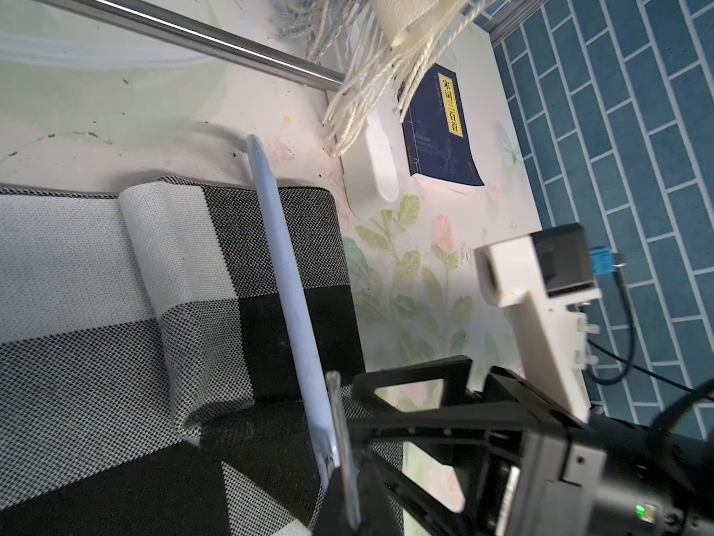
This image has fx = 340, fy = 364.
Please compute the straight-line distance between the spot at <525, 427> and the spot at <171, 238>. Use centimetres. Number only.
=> 22.6
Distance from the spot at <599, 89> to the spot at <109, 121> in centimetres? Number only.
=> 73.9
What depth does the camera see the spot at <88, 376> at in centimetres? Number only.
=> 18.3
